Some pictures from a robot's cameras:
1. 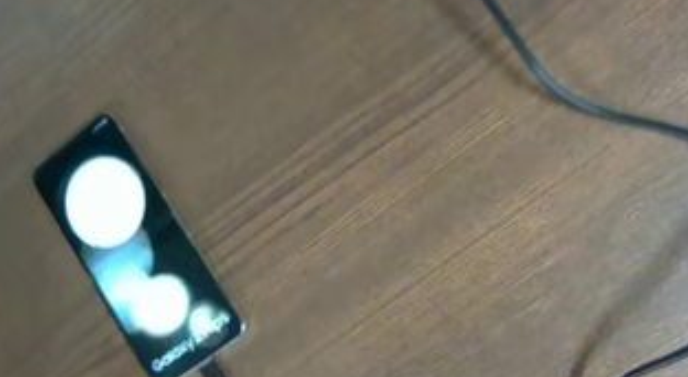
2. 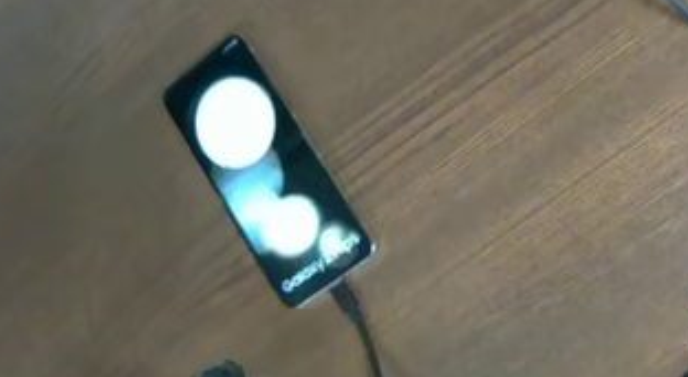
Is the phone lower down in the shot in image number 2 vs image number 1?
No.
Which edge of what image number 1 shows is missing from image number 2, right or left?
Right.
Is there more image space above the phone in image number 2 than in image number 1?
No.
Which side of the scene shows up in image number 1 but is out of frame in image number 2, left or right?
Right.
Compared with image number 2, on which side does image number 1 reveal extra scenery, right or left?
Right.
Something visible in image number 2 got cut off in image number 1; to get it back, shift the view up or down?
Down.
